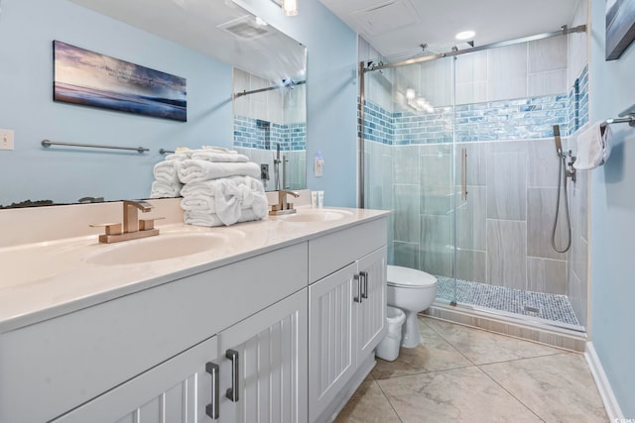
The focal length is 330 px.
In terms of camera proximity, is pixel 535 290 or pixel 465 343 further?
pixel 535 290

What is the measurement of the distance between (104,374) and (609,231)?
200cm

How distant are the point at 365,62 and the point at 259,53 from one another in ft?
4.16

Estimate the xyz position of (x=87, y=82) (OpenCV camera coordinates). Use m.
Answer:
(-0.70, -0.40, 1.02)

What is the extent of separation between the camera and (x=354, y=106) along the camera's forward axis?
2.61 meters

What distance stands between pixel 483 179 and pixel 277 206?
2.14 metres

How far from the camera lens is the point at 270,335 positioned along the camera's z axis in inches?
38.2

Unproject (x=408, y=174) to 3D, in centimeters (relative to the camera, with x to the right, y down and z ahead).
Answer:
(78, -32, 286)

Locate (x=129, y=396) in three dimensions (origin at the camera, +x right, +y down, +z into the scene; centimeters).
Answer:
(-34, 34, 61)

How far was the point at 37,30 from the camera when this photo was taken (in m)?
0.92

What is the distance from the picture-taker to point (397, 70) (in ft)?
9.06

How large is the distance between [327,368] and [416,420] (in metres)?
0.52

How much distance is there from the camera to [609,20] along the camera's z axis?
137cm

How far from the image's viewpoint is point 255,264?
2.96ft

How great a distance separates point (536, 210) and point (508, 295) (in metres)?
0.76

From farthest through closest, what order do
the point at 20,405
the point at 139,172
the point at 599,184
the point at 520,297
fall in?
the point at 520,297 → the point at 599,184 → the point at 139,172 → the point at 20,405

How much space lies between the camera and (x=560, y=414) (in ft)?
4.82

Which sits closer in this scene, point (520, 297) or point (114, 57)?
point (114, 57)

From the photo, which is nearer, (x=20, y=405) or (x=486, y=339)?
(x=20, y=405)

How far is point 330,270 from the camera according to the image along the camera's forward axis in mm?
1286

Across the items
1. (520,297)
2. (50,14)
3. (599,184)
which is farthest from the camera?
(520,297)

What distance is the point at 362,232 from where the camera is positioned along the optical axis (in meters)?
1.55

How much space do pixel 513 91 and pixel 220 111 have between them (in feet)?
8.46
